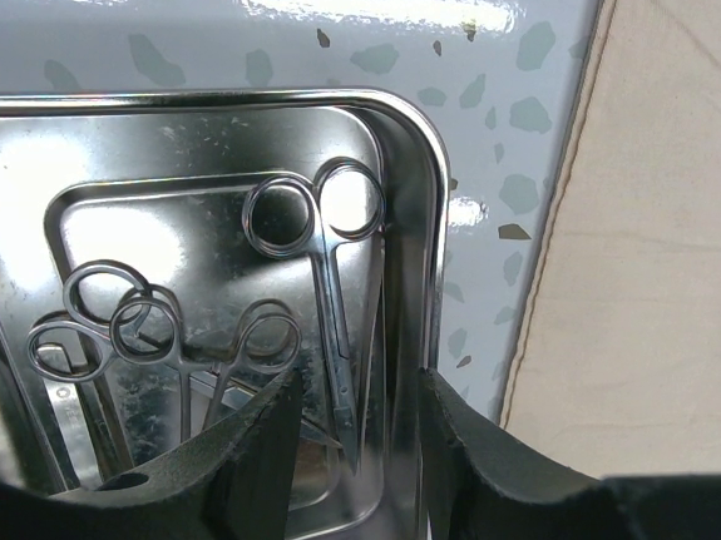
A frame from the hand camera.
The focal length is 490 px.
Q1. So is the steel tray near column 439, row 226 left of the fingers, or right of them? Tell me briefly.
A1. Hmm, right.

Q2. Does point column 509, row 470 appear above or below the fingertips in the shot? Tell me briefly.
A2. Point column 509, row 470 appears below the fingertips in the shot.

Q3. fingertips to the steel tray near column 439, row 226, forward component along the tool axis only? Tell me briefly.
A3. It's 4.0 cm.

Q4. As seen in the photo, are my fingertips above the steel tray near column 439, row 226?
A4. No.

